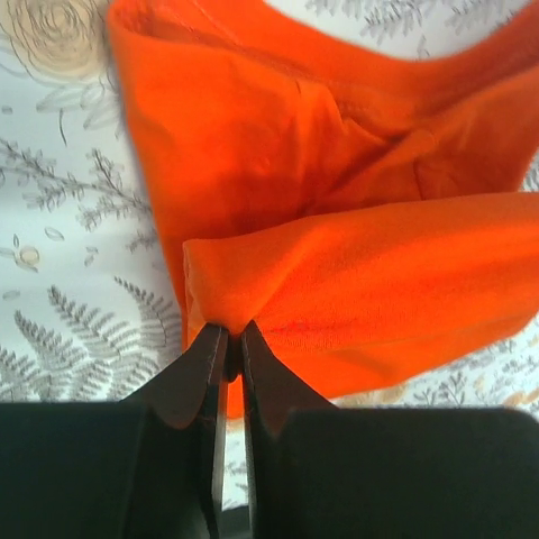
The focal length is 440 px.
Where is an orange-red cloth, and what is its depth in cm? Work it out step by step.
Pixel: (332, 180)
Opposite edges: (355, 46), (355, 391)
Size in the image = 391 − 46 = 345 px
True size ≈ 18.3 cm
Depth = focal length × true size ÷ size in the image = 440 × 18.3 ÷ 345 = 23.3 cm
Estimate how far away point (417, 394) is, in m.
0.393
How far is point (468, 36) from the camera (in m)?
0.213
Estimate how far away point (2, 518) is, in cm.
2.9
